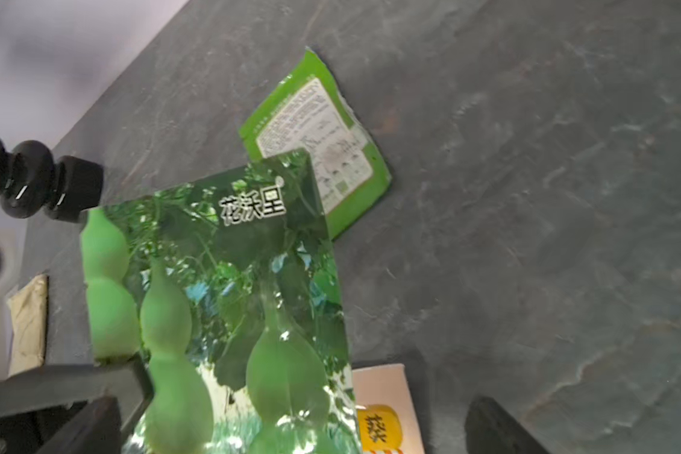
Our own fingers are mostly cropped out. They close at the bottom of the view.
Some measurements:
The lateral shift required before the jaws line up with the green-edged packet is 2.5 cm right.
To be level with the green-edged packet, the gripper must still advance 23.9 cm.
